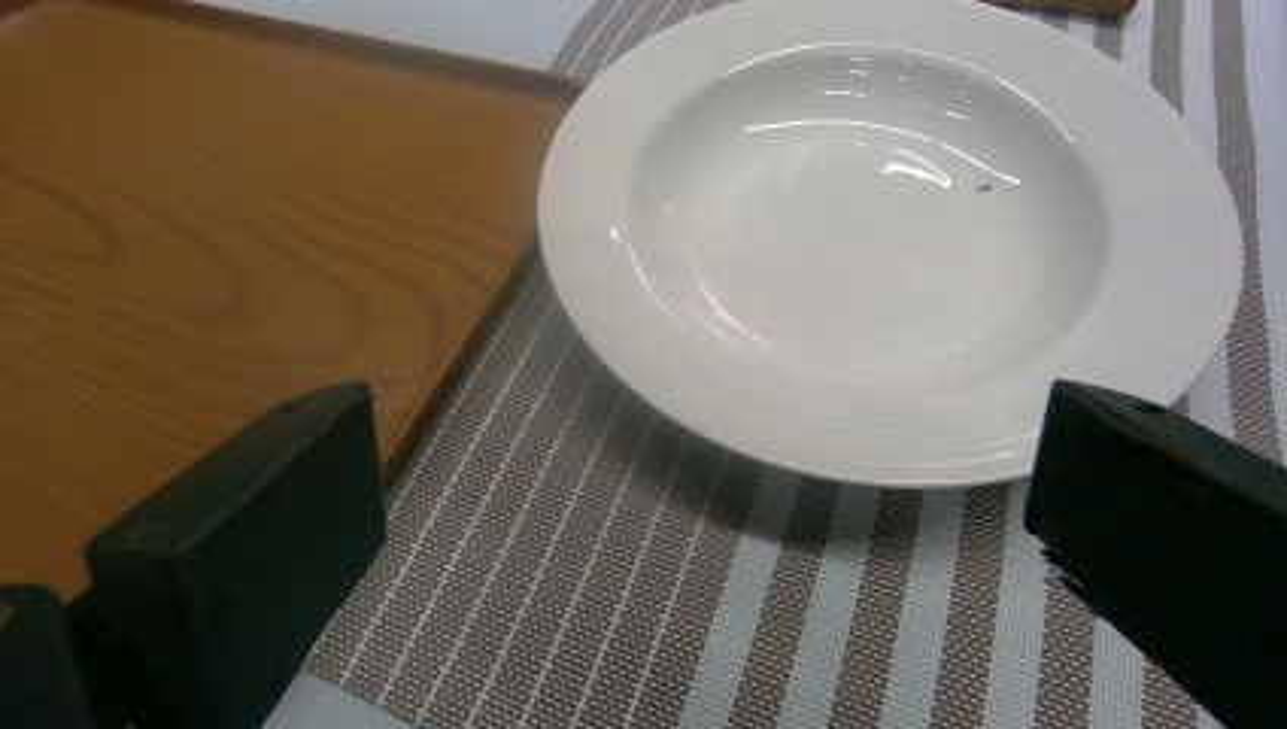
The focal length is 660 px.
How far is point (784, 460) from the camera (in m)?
0.167
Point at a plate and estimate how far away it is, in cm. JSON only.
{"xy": [896, 229], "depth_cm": 23.2}
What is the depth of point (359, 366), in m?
0.227
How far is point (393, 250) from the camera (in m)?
0.254
